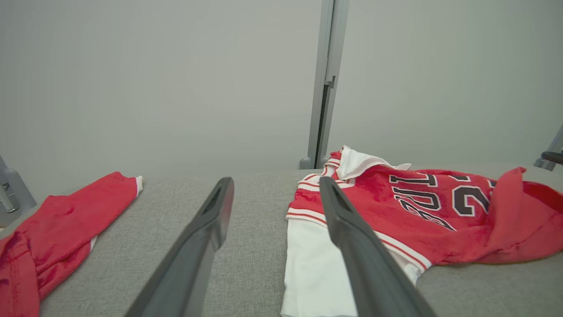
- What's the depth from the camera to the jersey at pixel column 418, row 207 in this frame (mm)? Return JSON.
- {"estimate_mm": 280}
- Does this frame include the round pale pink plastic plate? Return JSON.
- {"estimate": false}
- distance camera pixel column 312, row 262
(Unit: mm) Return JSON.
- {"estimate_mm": 211}
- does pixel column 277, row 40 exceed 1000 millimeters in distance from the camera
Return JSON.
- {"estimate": false}
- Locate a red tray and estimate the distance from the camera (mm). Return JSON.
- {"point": null, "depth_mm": null}
